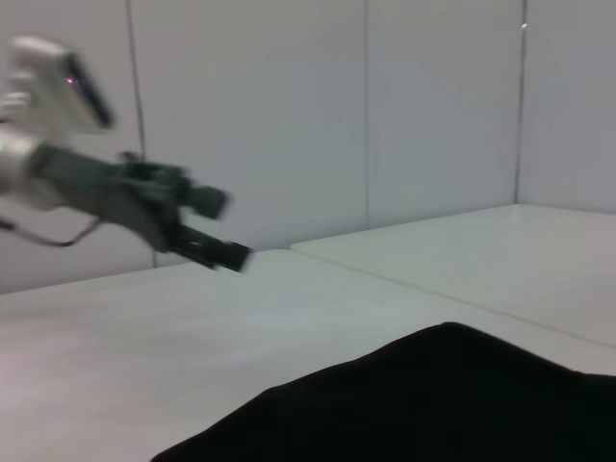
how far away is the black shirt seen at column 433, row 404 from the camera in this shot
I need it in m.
0.392 m.
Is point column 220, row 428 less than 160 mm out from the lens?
No.
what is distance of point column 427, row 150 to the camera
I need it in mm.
1095 mm.
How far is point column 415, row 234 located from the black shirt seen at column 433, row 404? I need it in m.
0.620 m.
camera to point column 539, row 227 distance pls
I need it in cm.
102.1 cm.
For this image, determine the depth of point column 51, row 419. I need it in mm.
395 mm.
